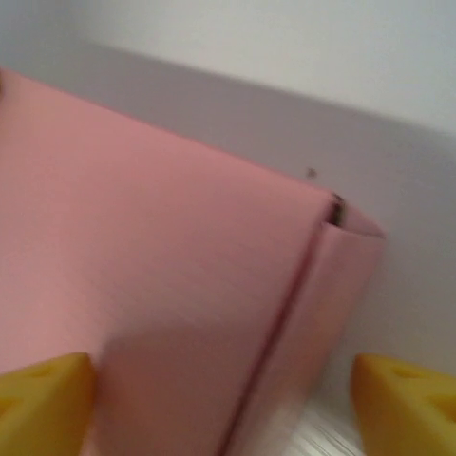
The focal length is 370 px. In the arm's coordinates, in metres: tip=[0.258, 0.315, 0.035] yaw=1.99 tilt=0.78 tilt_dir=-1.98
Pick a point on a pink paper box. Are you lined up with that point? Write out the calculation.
Pink paper box: at (94, 232)
Where the gripper would land, going straight down: (227, 368)
Gap right in the image ≈ -0.029 m
Gap up in the image ≈ 0.035 m
Image right, in the arm's axes = (cos(yaw), sin(yaw)) = (cos(1.99), sin(1.99)) = (-0.407, 0.913)
Image up, in the arm's axes = (-sin(yaw), cos(yaw)) = (-0.913, -0.407)
Move = gap right × image right + gap up × image up = -0.029 × (-0.407, 0.913) + 0.035 × (-0.913, -0.407) = (-0.020, -0.041) m
New position = tip + move = (0.258, 0.315) + (-0.020, -0.041) = (0.238, 0.274) m
Length of the move = √((-0.020)² + (-0.041)²) = 0.046 m
Lined up (within 0.02 m)? 0.046 ≥ 0.02, so no
